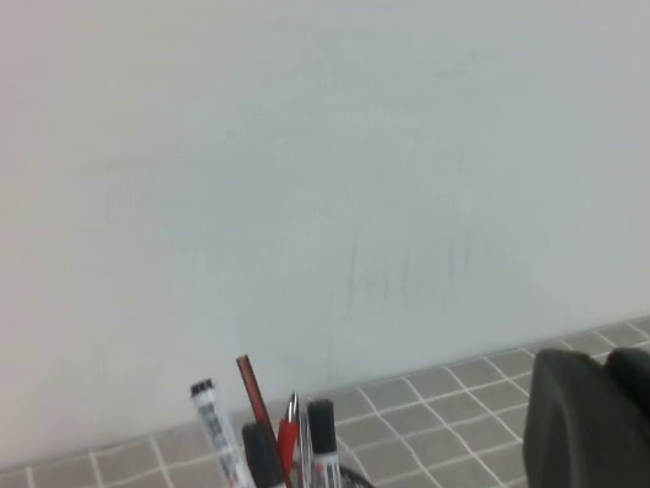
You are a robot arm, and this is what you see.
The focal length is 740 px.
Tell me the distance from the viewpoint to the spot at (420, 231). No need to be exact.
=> I'd estimate 660 millimeters.
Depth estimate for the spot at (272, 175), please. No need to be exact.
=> Looks like 575 millimeters.
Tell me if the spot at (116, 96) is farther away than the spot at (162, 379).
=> no
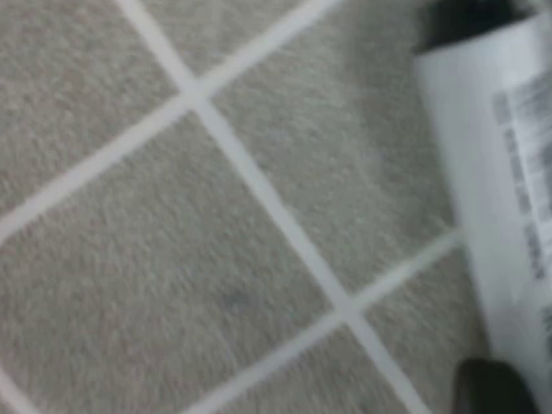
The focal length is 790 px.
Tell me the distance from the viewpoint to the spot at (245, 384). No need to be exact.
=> I'd estimate 120 millimeters.
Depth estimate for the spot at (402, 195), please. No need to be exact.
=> Looks like 117 millimeters.
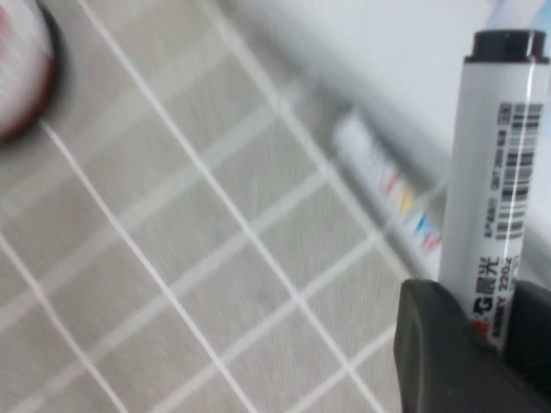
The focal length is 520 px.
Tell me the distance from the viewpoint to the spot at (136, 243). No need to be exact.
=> I'd estimate 257 millimeters.
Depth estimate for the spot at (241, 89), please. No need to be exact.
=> Looks like 263 millimeters.
